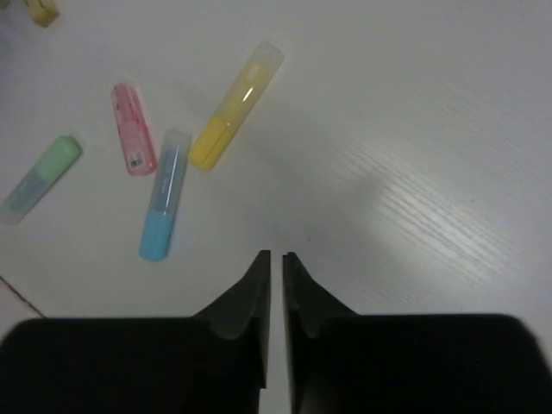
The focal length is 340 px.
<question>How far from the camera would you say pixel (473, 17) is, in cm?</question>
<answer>about 24.2 cm</answer>
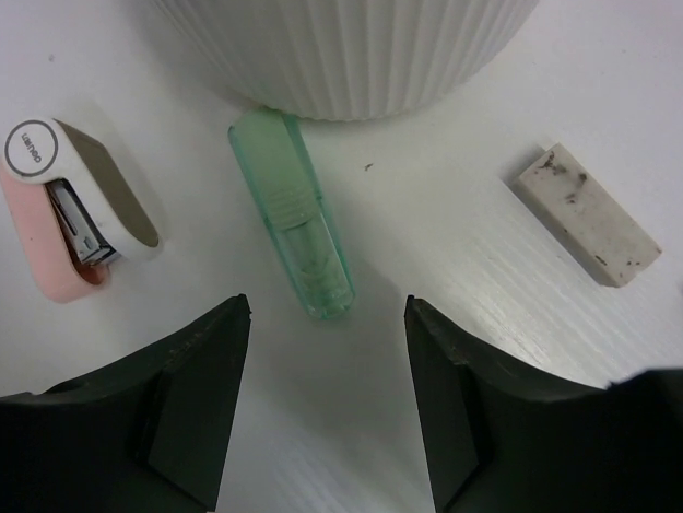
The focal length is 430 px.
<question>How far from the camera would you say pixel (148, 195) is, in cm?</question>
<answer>about 17.5 cm</answer>
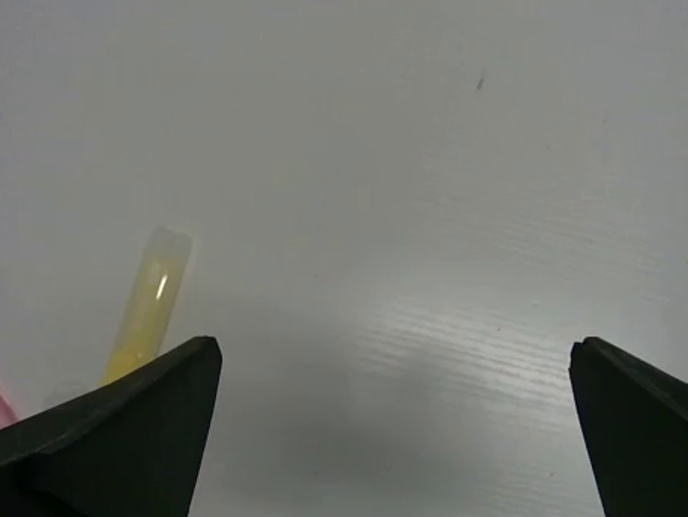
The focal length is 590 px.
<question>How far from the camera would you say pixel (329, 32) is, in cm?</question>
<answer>about 37.0 cm</answer>
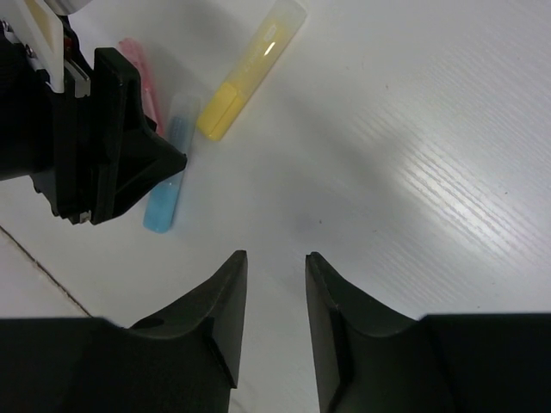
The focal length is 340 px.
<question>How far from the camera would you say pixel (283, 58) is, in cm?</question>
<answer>about 25.0 cm</answer>
